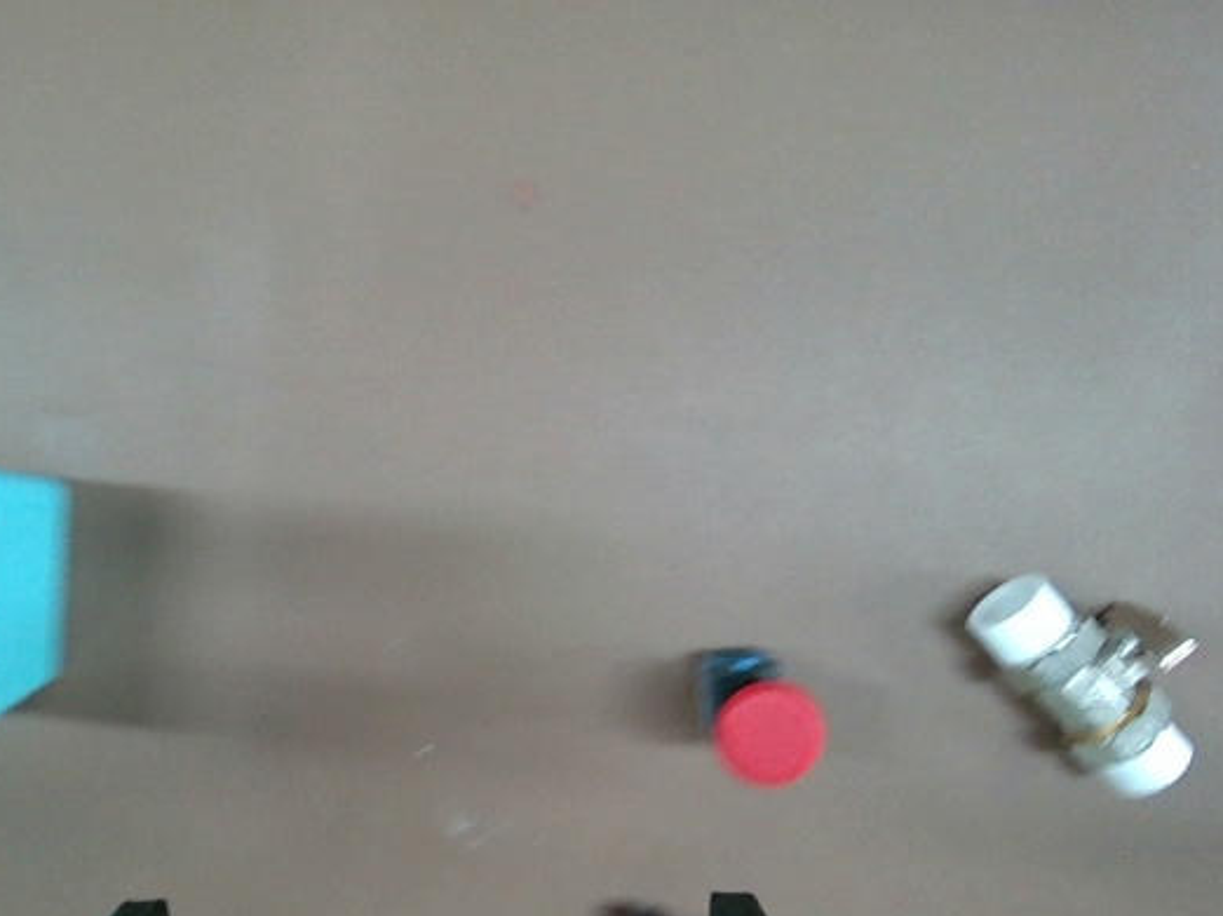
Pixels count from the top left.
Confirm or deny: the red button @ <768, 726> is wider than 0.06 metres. No.
